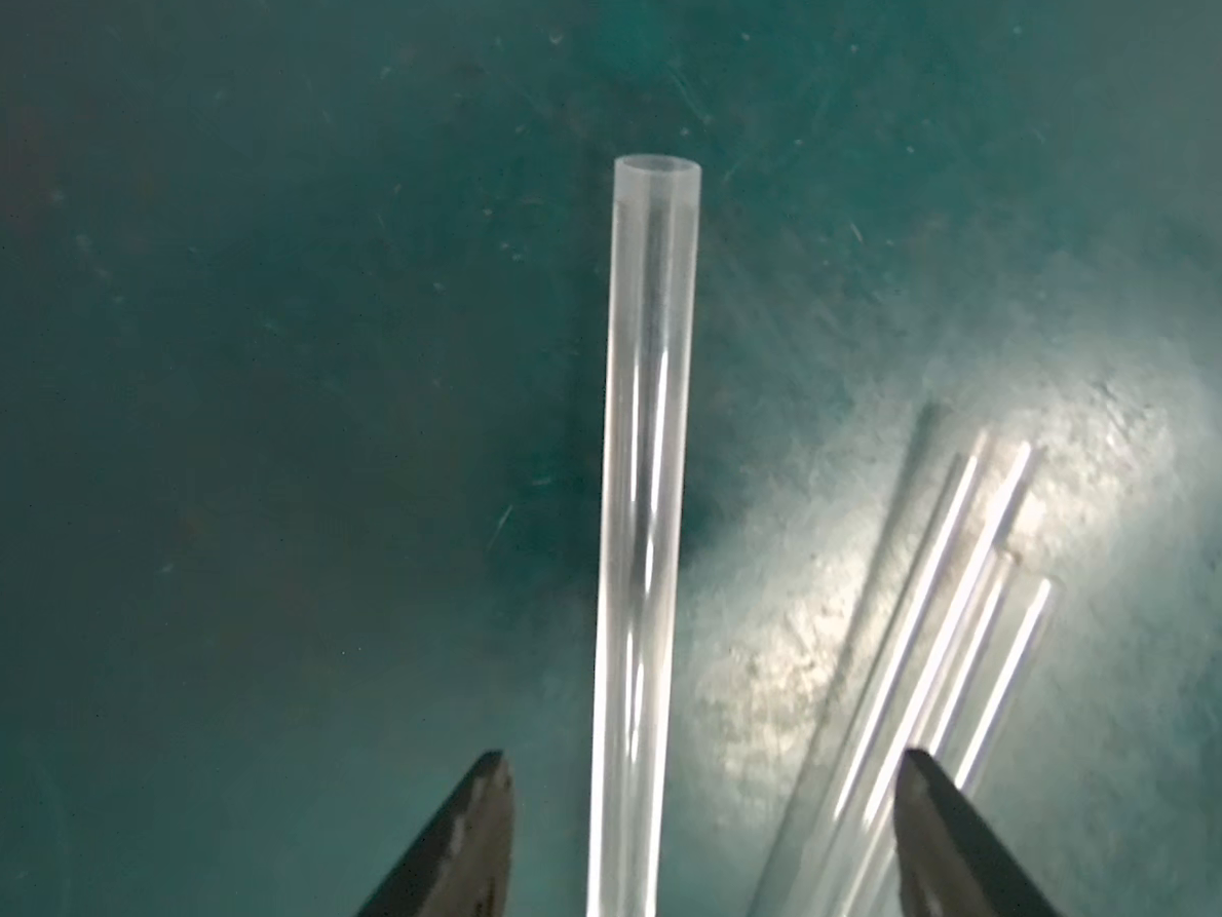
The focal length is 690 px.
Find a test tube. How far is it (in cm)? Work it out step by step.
Location: (654, 228)
Edges: (599, 569), (675, 573)
Span in pixels = sqrt((675 - 599)^2 + (573 - 569)^2) = 76 px
True span: about 1.5 cm
Distance = focal length * true span / span in pixels = 690 * 1.5 / 76 = 13.6 cm
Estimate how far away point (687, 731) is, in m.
0.145
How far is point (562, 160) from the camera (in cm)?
12.9
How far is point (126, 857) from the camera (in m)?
0.134
